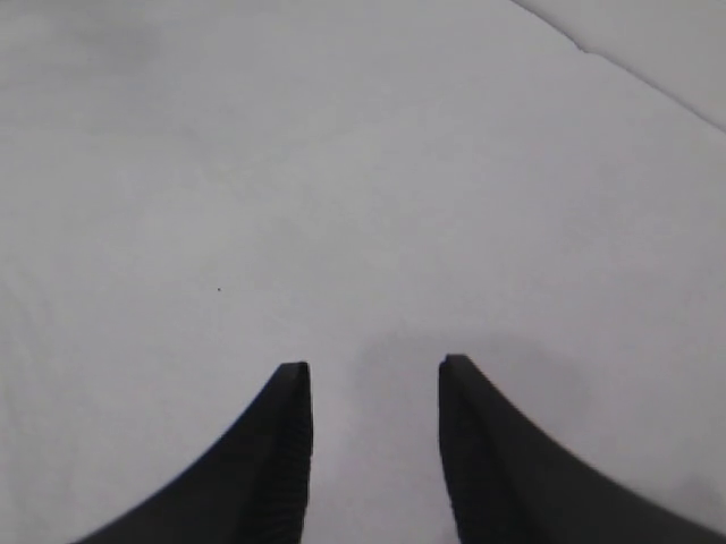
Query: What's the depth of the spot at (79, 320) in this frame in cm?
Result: About 24.6 centimetres from the camera.
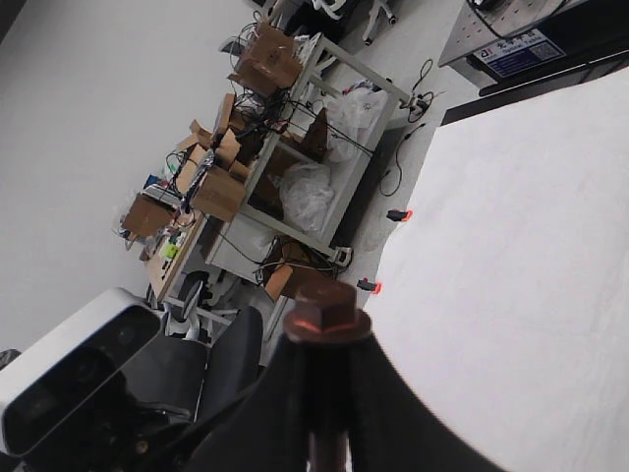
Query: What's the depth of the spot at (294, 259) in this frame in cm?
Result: About 246.0 centimetres from the camera.
